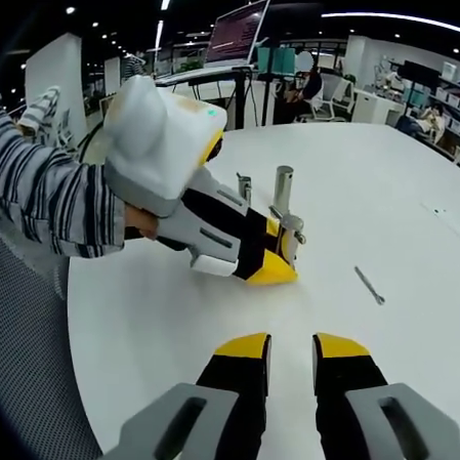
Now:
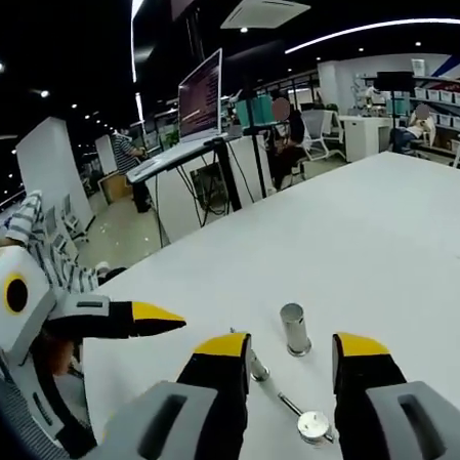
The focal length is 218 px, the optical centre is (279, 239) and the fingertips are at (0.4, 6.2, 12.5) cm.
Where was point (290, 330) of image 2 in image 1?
[281, 185]
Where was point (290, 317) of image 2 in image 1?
[284, 171]
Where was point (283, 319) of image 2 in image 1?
[278, 172]
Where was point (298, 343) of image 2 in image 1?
[280, 209]
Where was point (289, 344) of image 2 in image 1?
[272, 206]
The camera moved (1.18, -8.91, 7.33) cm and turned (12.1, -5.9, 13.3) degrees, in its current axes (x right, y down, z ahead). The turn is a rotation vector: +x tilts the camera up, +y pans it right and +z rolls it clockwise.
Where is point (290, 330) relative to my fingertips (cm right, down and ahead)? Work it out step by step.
In image 1: (281, 185)
Lens distortion: too large to triangulate
Depth: about 17.2 cm
Right of the camera: about 0.9 cm
Down from the camera: about 7.7 cm
Offset = (right, down, depth) - fingertips = (0.9, 7.7, 17.2) - (0.4, 6.2, 12.5) = (0.5, 1.5, 4.7) cm
Between the fingers? no
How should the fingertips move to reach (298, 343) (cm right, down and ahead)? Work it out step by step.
In image 1: (280, 209)
Lens distortion: too large to triangulate
Depth: about 18.7 cm
Right of the camera: about 1.8 cm
Down from the camera: about 9.8 cm
Offset = (right, down, depth) - fingertips = (1.8, 9.8, 18.7) - (0.4, 6.2, 12.5) = (1.4, 3.6, 6.2) cm
Between the fingers? no
